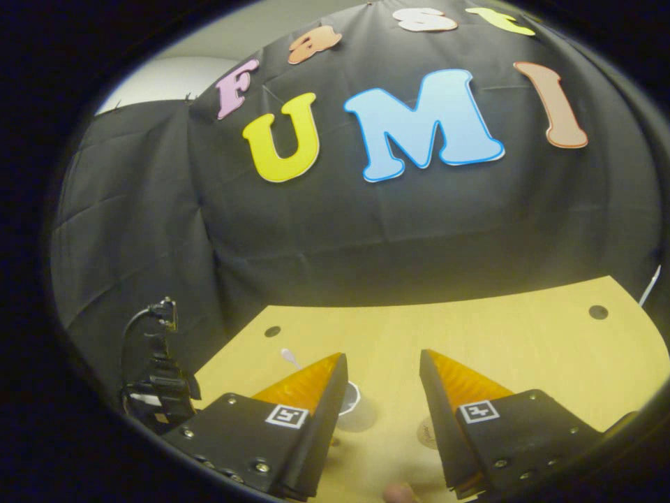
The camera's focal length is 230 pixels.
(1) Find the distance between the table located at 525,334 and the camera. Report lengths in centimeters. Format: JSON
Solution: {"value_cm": 27.4}
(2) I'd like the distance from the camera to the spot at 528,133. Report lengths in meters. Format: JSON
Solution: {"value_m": 0.282}
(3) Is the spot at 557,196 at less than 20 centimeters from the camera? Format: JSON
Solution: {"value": false}
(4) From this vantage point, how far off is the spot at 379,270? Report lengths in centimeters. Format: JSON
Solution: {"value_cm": 61.4}
